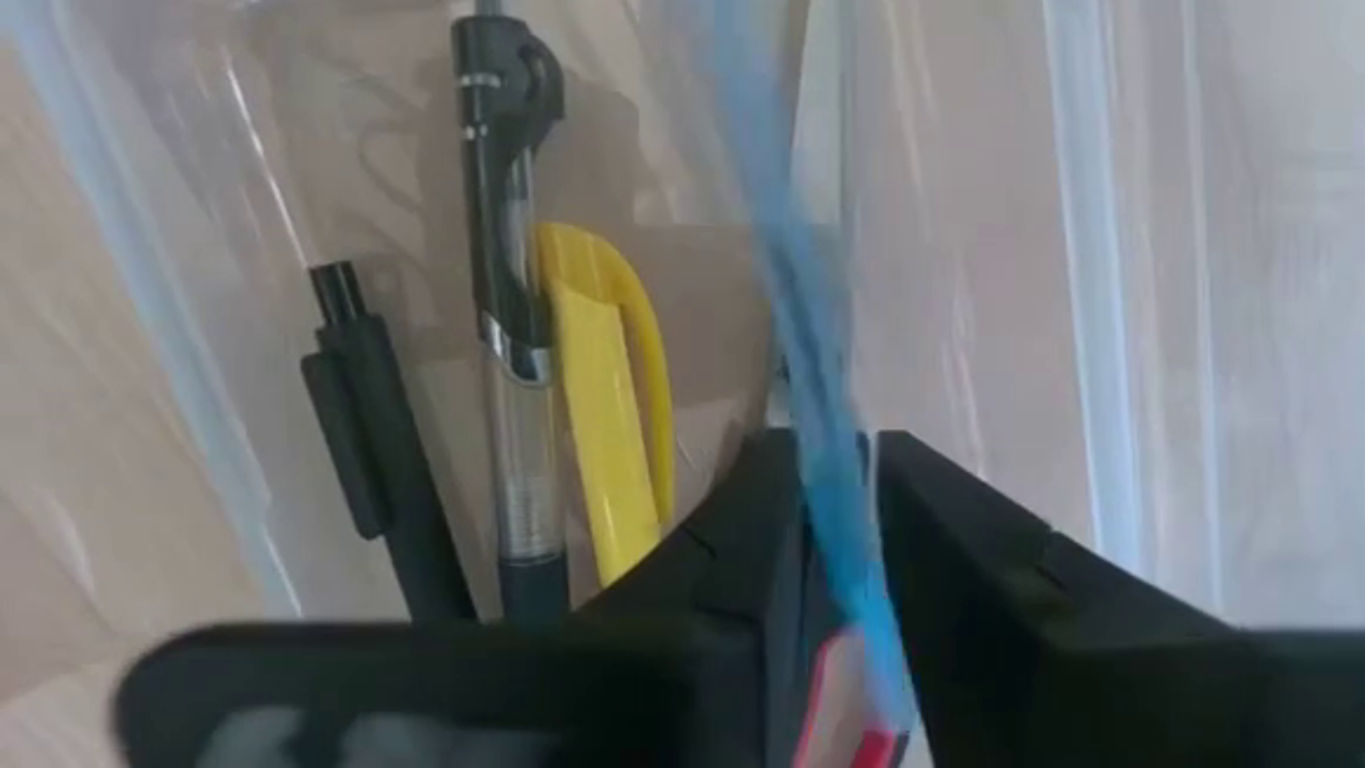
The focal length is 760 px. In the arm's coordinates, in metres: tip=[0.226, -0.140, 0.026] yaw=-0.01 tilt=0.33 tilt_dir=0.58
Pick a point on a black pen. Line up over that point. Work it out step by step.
Black pen: pixel (499, 275)
Where the gripper would land: (753, 412)
Gap right in the image: about -0.044 m
Gap up in the image: about 0.028 m
Image right, in the arm's axes = (cos(yaw), sin(yaw)) = (cos(-0.01), sin(-0.01)) = (1.000, -0.010)
Image up, in the arm's axes = (-sin(yaw), cos(yaw)) = (0.010, 1.000)
Move = gap right * image right + gap up * image up = -0.044 * (1.000, -0.010) + 0.028 * (0.010, 1.000) = (-0.044, 0.028) m
Target = tip + move = (0.226, -0.140) + (-0.044, 0.028) = (0.182, -0.112) m
Length of the move = sqrt((-0.044)^2 + 0.028^2) = 0.052 m
Already lined up (within 0.02 m)? 0.052 >= 0.02, so no
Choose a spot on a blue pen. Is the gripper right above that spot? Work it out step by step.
Blue pen: pixel (788, 346)
Where the gripper would land: (753, 412)
Gap right in the image: about 0.006 m
Gap up in the image: about 0.013 m
Image right, in the arm's axes = (cos(yaw), sin(yaw)) = (cos(-0.01), sin(-0.01)) = (1.000, -0.010)
Image up, in the arm's axes = (-sin(yaw), cos(yaw)) = (0.010, 1.000)
Move = gap right * image right + gap up * image up = 0.006 * (1.000, -0.010) + 0.013 * (0.010, 1.000) = (0.006, 0.013) m
Target = tip + move = (0.226, -0.140) + (0.006, 0.013) = (0.232, -0.127) m
Length of the move = sqrt(0.006^2 + 0.013^2) = 0.014 m
Lined up (within 0.02 m)? 0.014 < 0.02, so yes
